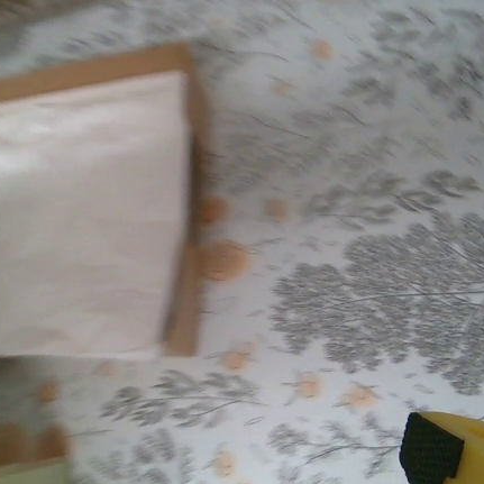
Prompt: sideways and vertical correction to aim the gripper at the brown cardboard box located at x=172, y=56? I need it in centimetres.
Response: 0.7 cm left, 7.7 cm up

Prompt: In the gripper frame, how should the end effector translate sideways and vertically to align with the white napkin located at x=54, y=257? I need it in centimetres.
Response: 8.5 cm left, 4.4 cm down

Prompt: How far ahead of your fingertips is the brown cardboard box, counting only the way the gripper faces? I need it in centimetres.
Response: ~27.3 cm

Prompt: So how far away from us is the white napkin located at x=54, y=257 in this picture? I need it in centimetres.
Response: ~29.0 cm

